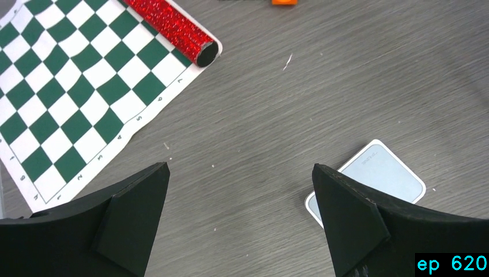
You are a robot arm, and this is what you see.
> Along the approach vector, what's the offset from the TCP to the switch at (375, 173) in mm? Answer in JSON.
{"value_mm": 51}
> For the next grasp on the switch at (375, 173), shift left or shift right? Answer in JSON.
{"value": "right"}
